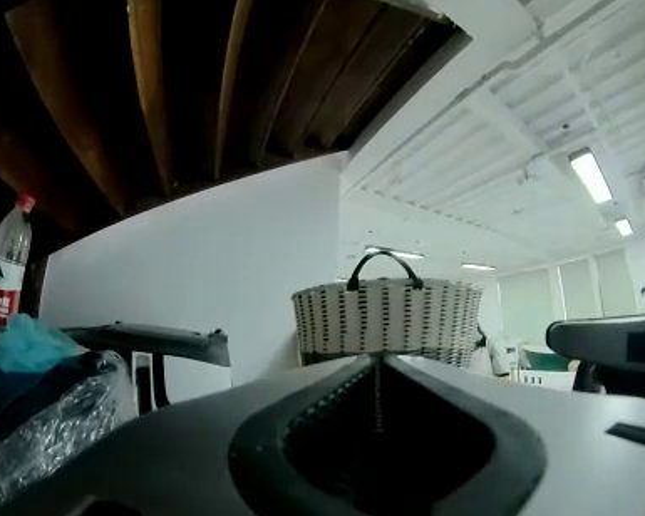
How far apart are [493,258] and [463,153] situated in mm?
3876

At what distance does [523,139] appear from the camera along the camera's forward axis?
1.39 m

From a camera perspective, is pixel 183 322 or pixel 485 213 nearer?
pixel 183 322

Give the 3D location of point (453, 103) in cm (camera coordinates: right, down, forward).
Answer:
(74.8, -92.1, 119.2)

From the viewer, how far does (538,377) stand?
2600 mm

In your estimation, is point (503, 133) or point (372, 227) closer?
point (503, 133)

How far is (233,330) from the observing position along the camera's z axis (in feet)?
5.05

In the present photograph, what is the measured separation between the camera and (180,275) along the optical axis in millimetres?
1435

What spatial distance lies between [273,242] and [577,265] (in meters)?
6.10

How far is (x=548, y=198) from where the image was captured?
223.5 cm

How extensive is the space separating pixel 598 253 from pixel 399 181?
16.340 ft

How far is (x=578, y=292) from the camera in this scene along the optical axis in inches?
146.45

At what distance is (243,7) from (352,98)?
93.2cm

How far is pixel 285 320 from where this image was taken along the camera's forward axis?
169.0 centimetres

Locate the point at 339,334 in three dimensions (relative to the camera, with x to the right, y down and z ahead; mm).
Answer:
(30, 149, 490)

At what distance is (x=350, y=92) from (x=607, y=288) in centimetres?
608.8

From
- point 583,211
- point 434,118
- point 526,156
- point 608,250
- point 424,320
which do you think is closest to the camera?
point 424,320

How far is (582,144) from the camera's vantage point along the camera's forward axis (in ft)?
4.21

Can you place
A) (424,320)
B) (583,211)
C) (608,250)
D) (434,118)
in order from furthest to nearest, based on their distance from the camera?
(608,250), (583,211), (434,118), (424,320)

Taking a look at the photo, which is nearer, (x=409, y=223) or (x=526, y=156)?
(x=526, y=156)

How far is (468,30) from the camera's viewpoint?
2.440ft

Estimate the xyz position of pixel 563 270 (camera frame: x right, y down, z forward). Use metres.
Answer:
(5.269, 0.445, 4.078)

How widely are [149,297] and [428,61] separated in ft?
6.77
